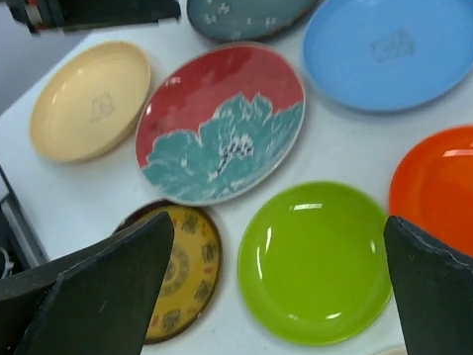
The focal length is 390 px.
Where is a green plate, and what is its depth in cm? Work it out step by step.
Location: (315, 282)
Edge pixels: (306, 184), (320, 344)
Span in the image = sqrt((320 - 306)^2 + (344 - 184)^2) = 161 px
True span ≈ 14.9 cm
Distance = focal length * true span / span in the image = 390 * 14.9 / 161 = 36.1 cm
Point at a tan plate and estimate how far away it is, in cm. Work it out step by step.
Location: (88, 107)
Edge pixels: (41, 154), (143, 52)
Span in the image = sqrt((143 - 41)^2 + (154 - 52)^2) = 144 px
True span ≈ 19.5 cm
Distance = focal length * true span / span in the image = 390 * 19.5 / 144 = 52.8 cm
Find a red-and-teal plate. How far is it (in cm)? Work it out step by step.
Location: (220, 124)
Edge pixels: (157, 187), (285, 59)
Span in the image = sqrt((285 - 157)^2 + (187 - 59)^2) = 181 px
True span ≈ 20.8 cm
Distance = focal length * true span / span in the image = 390 * 20.8 / 181 = 44.8 cm
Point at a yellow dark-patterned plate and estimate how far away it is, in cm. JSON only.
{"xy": [191, 277], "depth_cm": 39.7}
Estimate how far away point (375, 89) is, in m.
0.42
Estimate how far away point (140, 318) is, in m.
0.12
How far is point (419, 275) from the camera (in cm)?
11.3
